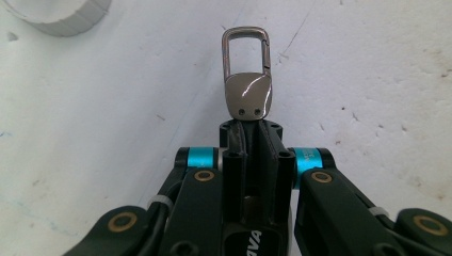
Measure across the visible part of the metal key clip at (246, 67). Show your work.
Actual size ≈ 3.5 cm
Opposite edges: (244, 26), (249, 119)
Size in pixels = √((249 − 244)² + (119 − 26)²) = 93 px
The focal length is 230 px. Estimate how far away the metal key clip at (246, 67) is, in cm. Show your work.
Depth = focal length × actual size / size in pixels = 230 × 3.5 / 93 = 8.7 cm
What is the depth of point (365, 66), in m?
0.137
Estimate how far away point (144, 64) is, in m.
0.139
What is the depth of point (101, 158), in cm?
14.1
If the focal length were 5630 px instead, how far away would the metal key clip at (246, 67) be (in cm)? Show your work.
Depth = focal length × actual size / size in pixels = 5630 × 3.5 / 93 = 211.9 cm
